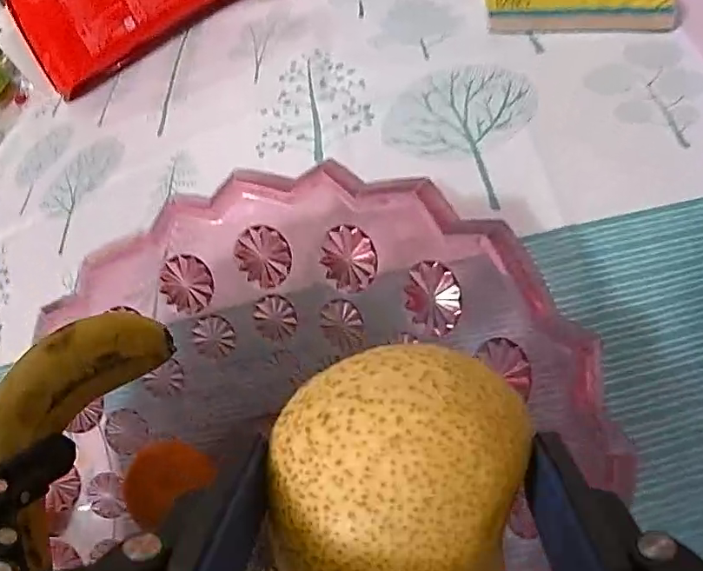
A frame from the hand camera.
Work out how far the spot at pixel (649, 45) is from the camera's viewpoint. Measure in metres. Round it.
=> It's roughly 0.29 metres from the lens.
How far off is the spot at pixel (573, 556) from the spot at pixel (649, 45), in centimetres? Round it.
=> It comes to 34 centimetres.
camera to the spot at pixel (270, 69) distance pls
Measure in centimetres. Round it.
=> Close to 40 centimetres.
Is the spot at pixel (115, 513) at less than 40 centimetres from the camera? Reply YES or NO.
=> YES.
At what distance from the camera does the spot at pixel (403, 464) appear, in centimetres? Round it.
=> The camera is 9 centimetres from the spot at pixel (403, 464).
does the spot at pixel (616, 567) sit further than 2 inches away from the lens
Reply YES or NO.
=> YES.
